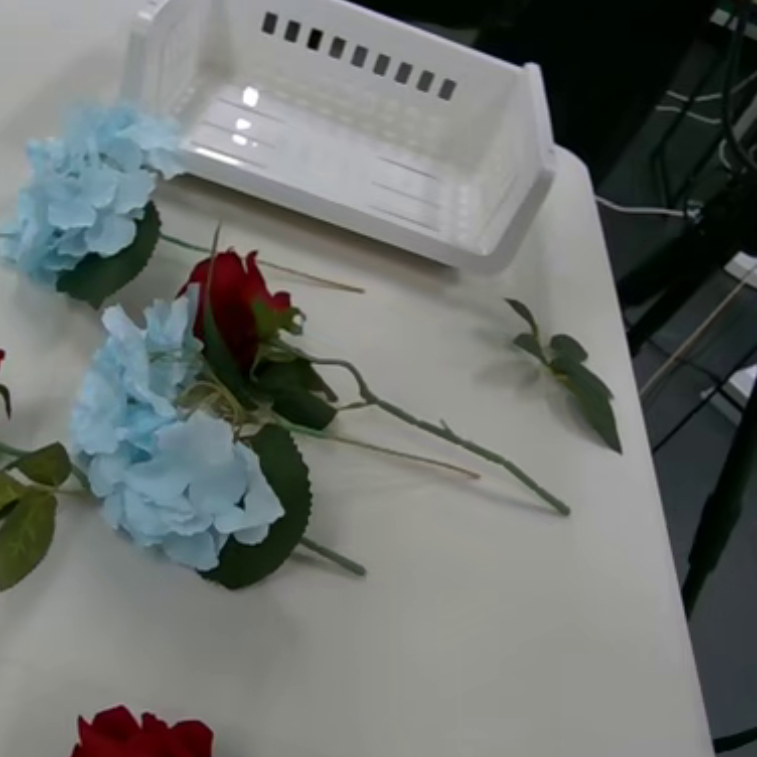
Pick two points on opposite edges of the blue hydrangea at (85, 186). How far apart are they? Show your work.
Physical span ≈ 14.5 cm
Endpoints: (26, 273), (136, 112)
Span in the image = √((136 - 26)² + (273 - 112)²) = 195 px
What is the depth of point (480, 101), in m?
0.835
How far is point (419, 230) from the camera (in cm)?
67.8
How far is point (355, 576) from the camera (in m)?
0.468
